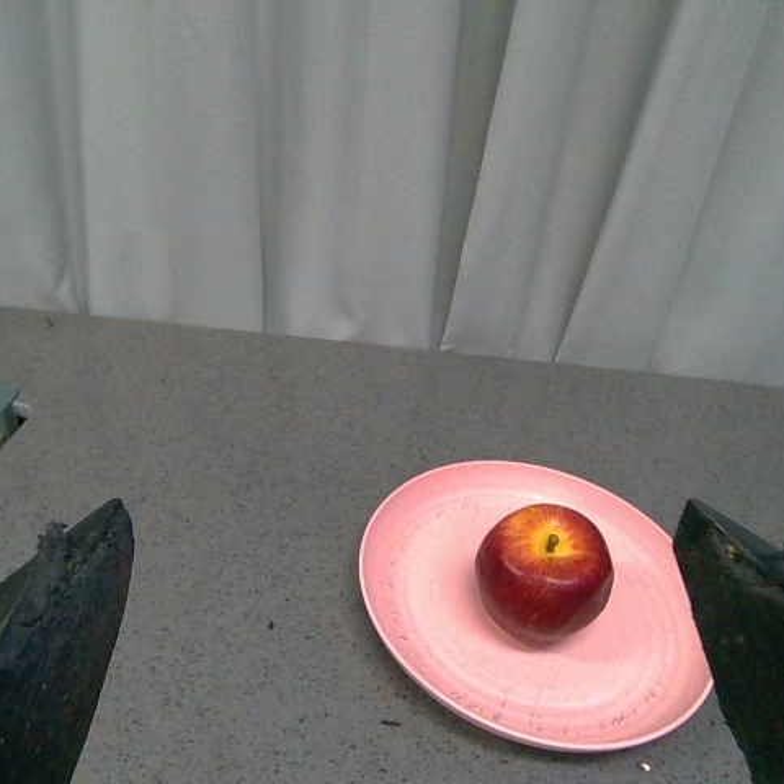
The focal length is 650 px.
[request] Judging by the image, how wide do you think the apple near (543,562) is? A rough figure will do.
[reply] 8 centimeters
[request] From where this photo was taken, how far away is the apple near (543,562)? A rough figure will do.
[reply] 38 centimeters
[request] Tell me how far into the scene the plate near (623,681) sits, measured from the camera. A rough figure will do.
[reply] 39 centimeters
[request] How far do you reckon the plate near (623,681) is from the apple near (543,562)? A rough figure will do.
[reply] 9 centimeters
